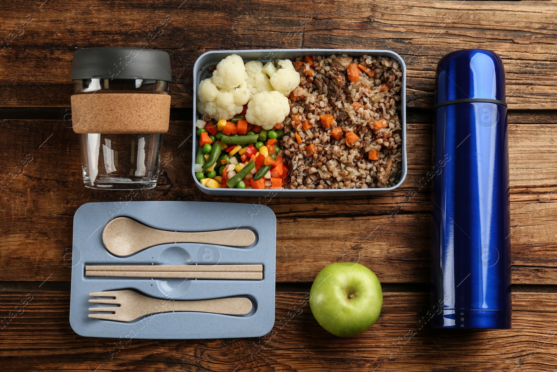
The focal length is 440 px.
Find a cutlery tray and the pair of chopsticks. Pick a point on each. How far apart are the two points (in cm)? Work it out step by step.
Cutlery tray: at (177, 256), depth ≈ 41.7 cm
Pair of chopsticks: at (179, 271), depth ≈ 41.0 cm
Gap across the image ≈ 1.3 cm
Depth gap = 41.7 − 41.0 = 0.7 cm
Distance = √(gap across the image² + depth gap²) = √(1.3² + 0.7²) = 1.5 cm
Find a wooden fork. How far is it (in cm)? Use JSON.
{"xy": [156, 306], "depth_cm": 41.1}
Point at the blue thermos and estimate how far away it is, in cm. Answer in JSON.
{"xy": [472, 194], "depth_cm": 38.7}
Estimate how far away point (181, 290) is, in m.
0.413
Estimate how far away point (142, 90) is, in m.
0.385
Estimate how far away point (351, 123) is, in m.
0.406
